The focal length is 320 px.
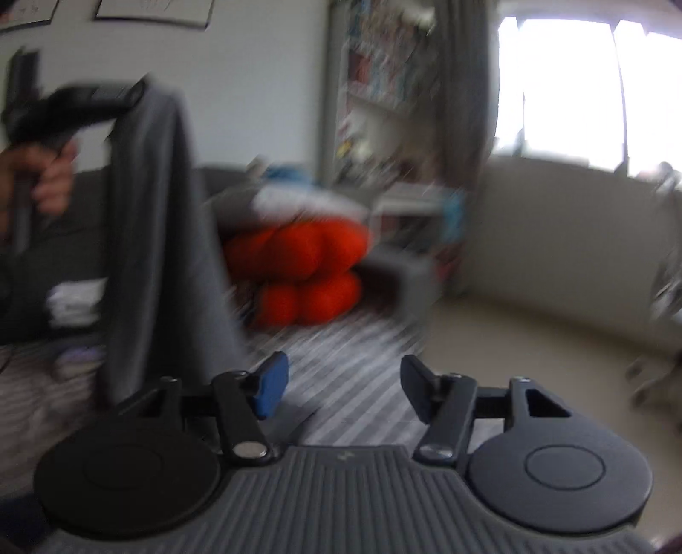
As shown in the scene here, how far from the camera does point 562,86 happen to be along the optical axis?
57.56 inches

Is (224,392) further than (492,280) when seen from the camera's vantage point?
No

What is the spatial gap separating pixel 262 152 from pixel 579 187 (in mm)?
1912

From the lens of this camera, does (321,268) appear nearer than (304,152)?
Yes

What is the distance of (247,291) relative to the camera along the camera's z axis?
29.49 inches

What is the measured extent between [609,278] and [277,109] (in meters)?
2.188

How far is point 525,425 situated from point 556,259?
2187mm

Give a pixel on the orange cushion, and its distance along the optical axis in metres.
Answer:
(307, 264), 0.760 metres

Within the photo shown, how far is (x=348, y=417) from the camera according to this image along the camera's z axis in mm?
455

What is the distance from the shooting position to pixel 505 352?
4.964 ft

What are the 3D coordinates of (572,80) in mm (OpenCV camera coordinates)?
(1574, -1386, 1394)

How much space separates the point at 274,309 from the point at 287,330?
6.0 cm

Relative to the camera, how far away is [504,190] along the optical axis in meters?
1.922

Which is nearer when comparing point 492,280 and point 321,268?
point 321,268

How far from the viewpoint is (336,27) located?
52.39 inches

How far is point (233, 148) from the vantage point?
1232 mm

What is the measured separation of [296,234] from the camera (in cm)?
76.9

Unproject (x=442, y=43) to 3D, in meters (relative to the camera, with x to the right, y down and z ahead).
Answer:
(0.741, -1.787, 1.773)
